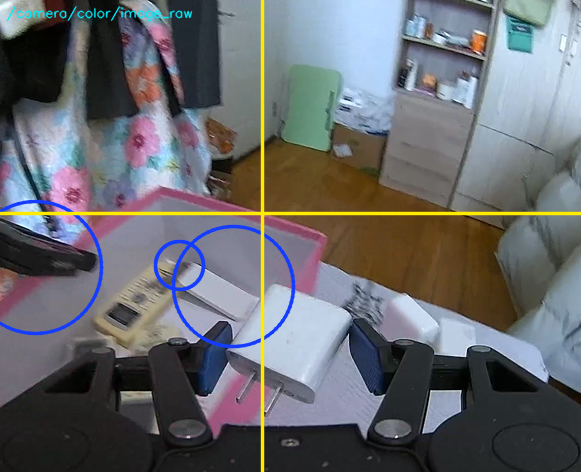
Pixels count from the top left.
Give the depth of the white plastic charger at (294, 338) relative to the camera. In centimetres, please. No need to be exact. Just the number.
12
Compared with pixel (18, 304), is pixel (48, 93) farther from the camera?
Yep.
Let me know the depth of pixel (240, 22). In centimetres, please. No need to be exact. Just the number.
169
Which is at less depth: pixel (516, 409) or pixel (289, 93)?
pixel (516, 409)
